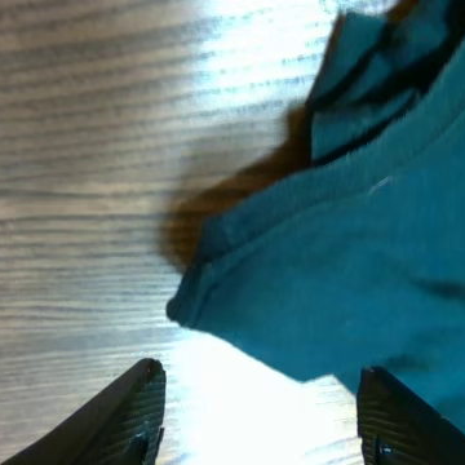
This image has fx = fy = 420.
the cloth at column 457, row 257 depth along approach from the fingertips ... 9.2 centimetres
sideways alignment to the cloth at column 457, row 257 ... right: 8.7 centimetres
